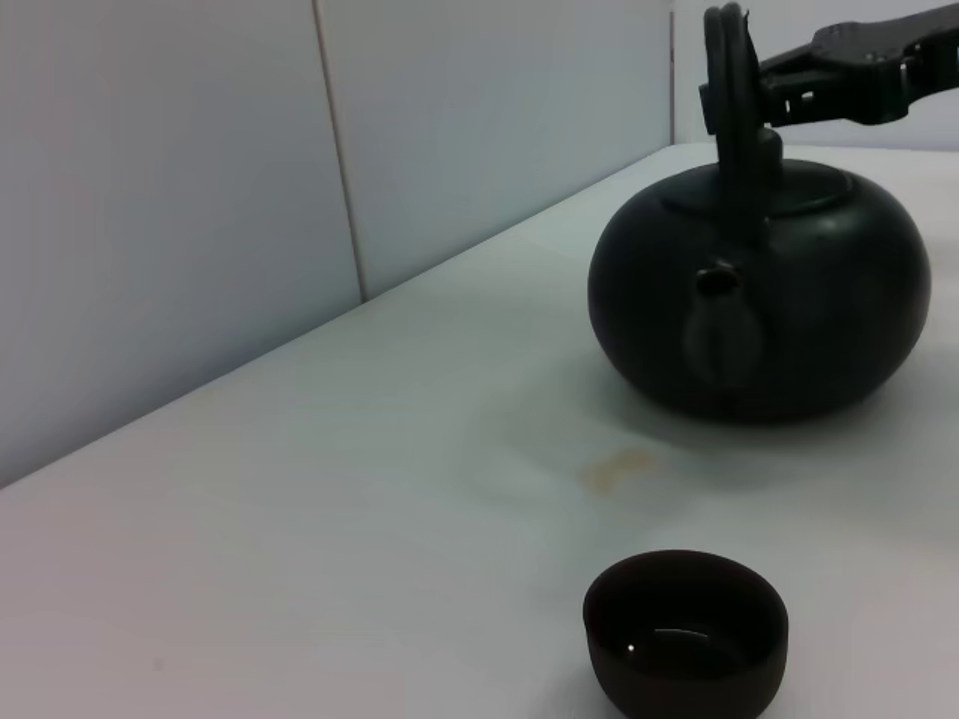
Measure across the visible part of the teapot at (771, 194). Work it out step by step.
Real size: about 13.9 cm
Edges: (740, 423), (791, 52)
Size in pixels = sqrt((791 - 740)^2 + (423 - 52)^2) = 374 px
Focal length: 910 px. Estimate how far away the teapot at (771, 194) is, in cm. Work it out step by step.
Depth = focal length * real size / size in pixels = 910 * 13.9 / 374 = 33.8 cm
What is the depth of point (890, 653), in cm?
25.2
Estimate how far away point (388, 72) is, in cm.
52.5
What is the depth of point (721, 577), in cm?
25.5
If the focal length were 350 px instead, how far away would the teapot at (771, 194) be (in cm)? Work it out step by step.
Depth = focal length * real size / size in pixels = 350 * 13.9 / 374 = 13.0 cm
